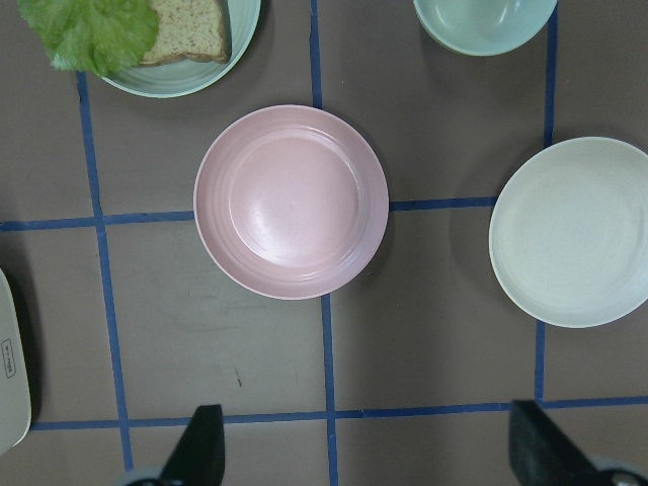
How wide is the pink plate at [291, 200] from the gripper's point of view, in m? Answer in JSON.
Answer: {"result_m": 0.21}
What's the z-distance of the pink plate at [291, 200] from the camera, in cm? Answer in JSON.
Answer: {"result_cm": 51}
